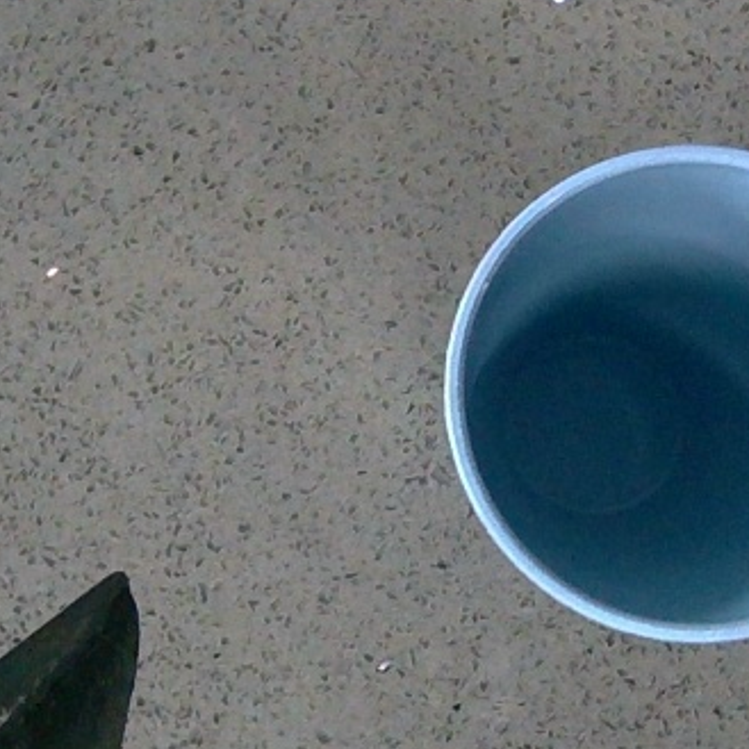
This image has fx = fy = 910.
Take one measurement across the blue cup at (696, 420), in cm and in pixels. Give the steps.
Actual span ≈ 7.8 cm
Edge pixels: (696, 146), (696, 640)
Span in pixels = 640 - 146 = 494 px
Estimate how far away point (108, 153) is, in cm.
25.9
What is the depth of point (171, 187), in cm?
25.7
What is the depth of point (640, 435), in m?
0.243
